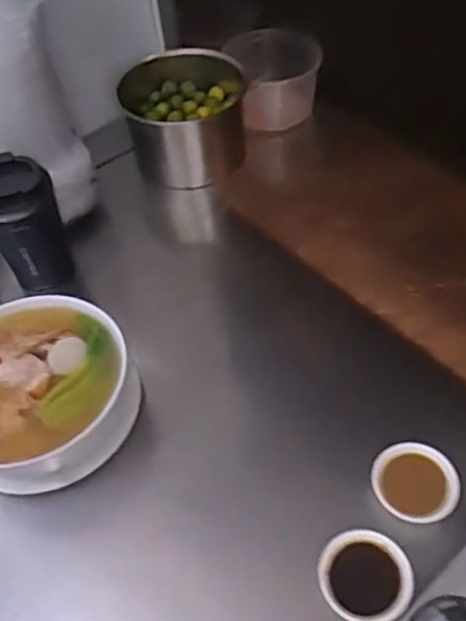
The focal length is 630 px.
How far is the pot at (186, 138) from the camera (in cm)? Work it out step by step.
Opposite edges: (181, 48), (181, 190)
Physical size ~ 19.8 cm
Size in the image = 190 - 48 = 142 px
Depth = focal length * physical size / size in the image = 630 * 19.8 / 142 = 87.8 cm
